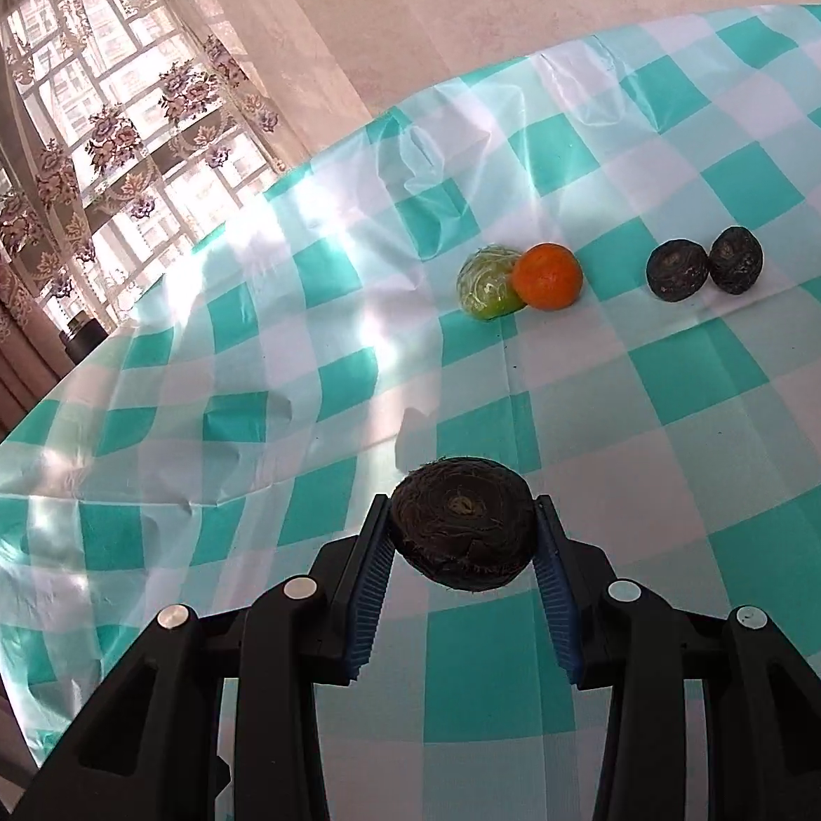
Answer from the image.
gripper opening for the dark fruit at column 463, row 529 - 3.8 cm
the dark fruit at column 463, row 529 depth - 10.4 cm
